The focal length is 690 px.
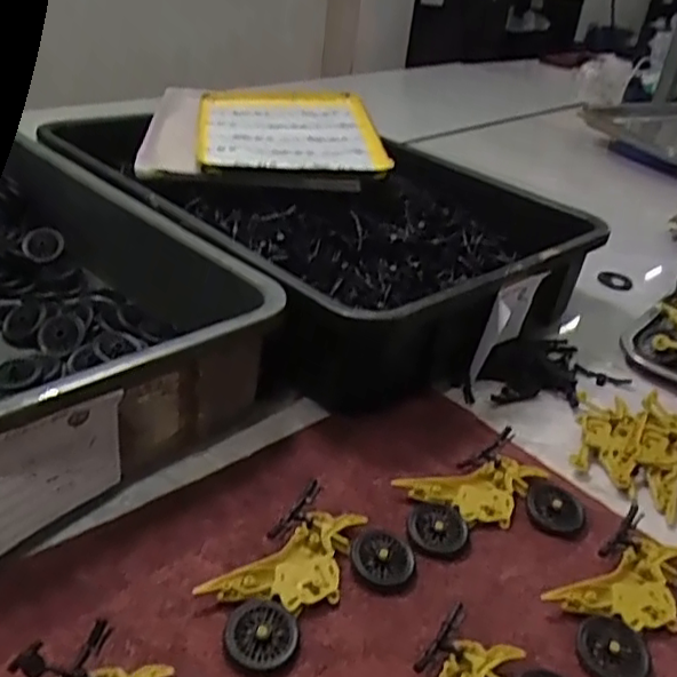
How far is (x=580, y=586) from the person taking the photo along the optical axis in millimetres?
398

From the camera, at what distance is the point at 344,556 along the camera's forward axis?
1.325 ft

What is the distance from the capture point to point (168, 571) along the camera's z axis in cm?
38.9

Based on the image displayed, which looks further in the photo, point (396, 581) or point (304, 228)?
point (304, 228)

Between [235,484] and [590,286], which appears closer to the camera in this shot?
[235,484]

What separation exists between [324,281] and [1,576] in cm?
39.7

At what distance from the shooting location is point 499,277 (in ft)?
1.806

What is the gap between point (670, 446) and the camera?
518 mm

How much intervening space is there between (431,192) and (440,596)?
1.774ft

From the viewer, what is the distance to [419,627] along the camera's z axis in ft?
1.228

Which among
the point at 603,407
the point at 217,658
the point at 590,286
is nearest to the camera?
the point at 217,658

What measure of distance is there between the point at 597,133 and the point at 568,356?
866mm

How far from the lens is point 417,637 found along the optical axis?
36.8cm

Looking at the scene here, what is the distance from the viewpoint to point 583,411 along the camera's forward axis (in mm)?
567

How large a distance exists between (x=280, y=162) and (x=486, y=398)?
13.06 inches

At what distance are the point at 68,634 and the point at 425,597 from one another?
0.190 metres

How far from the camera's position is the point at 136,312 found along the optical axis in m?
0.579

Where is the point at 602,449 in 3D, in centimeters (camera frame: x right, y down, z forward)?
(19.7, 8.3, 51.7)

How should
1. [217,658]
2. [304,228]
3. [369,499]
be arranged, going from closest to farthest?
1. [217,658]
2. [369,499]
3. [304,228]

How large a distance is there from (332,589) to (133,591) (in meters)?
0.107

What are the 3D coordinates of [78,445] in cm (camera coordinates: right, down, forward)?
(-15.0, 6.2, 40.1)

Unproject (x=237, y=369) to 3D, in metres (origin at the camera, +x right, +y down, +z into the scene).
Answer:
(-0.069, 0.022, 0.476)

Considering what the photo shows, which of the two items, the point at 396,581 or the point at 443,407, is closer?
the point at 396,581
